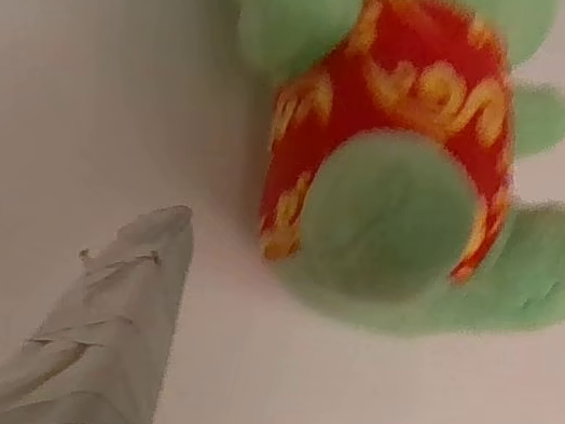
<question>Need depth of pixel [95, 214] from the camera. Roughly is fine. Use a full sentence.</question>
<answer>Pixel [95, 214] lies at roughly 192 mm from the camera.</answer>
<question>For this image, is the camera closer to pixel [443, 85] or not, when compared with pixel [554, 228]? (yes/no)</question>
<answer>yes</answer>
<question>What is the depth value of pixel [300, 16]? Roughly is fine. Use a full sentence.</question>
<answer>The depth at pixel [300, 16] is 174 mm.</answer>
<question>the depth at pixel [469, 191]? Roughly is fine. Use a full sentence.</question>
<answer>The distance between the camera and pixel [469, 191] comes out to 159 mm.</answer>
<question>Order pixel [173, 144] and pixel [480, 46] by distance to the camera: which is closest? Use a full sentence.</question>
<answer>In the depth comparison of pixel [173, 144] and pixel [480, 46], the closer one is pixel [480, 46].</answer>
